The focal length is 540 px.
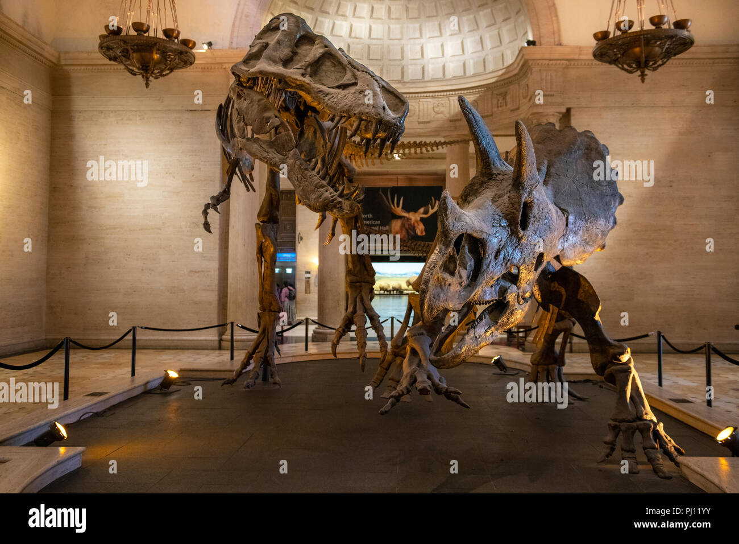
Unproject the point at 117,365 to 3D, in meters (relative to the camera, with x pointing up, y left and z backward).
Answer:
(-1.60, 4.33, -9.30)

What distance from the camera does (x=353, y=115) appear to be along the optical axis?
3.97m

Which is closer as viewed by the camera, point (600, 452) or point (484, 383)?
point (600, 452)

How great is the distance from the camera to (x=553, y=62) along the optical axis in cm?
1093

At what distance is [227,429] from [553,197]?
10.8 feet

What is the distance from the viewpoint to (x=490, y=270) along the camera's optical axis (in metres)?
2.71

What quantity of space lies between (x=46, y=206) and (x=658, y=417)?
39.3ft

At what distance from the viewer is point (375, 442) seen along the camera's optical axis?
4.27 m

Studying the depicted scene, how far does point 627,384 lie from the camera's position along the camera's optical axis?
3729mm

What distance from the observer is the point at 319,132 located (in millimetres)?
5348

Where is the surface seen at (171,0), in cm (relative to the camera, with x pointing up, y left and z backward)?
(580, 423, -1152)

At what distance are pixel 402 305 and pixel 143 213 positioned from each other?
10113 millimetres

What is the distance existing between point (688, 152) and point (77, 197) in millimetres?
12850

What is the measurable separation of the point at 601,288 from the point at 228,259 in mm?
7712

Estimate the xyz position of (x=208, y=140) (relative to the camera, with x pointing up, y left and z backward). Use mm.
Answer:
(2833, 3470, -11617)

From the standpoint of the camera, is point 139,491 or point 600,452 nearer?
point 139,491

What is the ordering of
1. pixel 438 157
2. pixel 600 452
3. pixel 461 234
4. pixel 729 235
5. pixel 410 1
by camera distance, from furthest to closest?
pixel 438 157 → pixel 410 1 → pixel 729 235 → pixel 600 452 → pixel 461 234

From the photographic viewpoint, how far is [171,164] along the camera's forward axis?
11641 millimetres

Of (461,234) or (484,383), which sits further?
(484,383)

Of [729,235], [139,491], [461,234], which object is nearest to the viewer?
[461,234]

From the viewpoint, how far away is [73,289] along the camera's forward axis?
11.6 m

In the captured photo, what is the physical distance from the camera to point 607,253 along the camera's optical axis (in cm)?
1097

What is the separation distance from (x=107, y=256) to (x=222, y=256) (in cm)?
247
